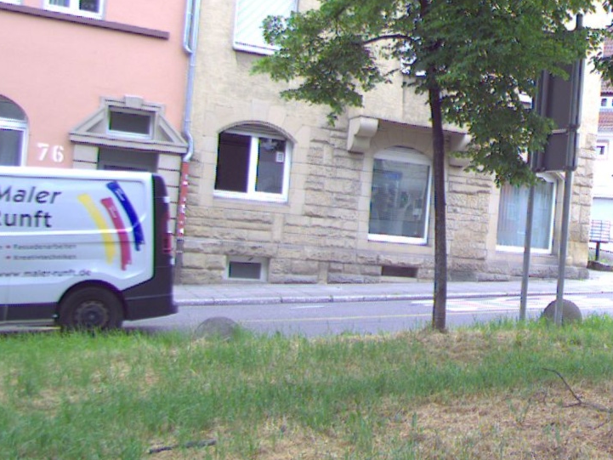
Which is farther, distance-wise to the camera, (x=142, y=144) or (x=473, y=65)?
(x=142, y=144)

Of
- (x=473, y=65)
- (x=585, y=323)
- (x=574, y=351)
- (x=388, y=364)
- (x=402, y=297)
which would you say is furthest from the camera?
(x=402, y=297)

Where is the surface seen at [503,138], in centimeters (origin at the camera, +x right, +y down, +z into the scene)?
(187, -84, 782)

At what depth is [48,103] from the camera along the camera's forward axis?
17.1m

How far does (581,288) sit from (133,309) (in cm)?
1012

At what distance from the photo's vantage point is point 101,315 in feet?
33.5

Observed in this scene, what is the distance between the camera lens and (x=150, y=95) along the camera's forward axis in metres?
17.6

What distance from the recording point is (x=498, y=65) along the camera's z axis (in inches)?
293

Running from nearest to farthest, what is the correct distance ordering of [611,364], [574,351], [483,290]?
[611,364] → [574,351] → [483,290]

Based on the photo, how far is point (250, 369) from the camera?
6.06 meters

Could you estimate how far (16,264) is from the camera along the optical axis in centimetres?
990

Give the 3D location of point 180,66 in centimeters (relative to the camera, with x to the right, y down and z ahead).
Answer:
(-238, -313, 1776)

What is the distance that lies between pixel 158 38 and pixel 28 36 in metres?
2.24

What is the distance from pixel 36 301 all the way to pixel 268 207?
8.68m

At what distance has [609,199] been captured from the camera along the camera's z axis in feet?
149

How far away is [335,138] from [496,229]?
4.92 meters

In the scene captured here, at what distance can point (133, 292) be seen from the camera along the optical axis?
1025 cm

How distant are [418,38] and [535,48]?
4.02ft

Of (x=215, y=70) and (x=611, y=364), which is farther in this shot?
(x=215, y=70)

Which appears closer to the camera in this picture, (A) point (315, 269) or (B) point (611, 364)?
(B) point (611, 364)

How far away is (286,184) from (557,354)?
12.4 meters

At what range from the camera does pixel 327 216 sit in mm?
18676

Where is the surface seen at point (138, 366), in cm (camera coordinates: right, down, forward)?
(-117, 96, 649)
